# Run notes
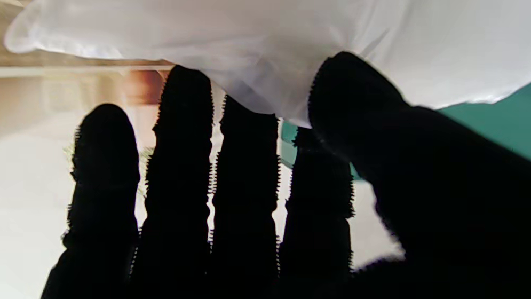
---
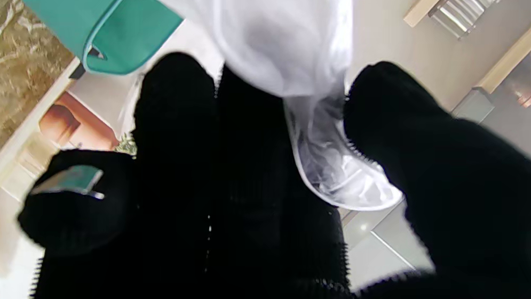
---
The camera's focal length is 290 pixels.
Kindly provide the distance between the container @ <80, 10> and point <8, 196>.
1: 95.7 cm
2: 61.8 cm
2
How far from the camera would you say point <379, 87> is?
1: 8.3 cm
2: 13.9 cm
1
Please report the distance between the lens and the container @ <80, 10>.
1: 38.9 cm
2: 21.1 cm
2
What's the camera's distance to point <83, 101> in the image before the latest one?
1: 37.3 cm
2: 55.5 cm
2
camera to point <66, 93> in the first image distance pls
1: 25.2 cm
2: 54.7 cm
2
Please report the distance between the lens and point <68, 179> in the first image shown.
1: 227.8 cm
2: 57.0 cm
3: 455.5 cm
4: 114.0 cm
2
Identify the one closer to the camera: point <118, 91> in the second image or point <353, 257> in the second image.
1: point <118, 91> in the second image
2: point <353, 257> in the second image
1
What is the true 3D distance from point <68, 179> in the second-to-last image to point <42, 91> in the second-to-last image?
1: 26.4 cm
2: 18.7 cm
2
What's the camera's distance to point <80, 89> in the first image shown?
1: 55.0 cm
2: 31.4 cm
1
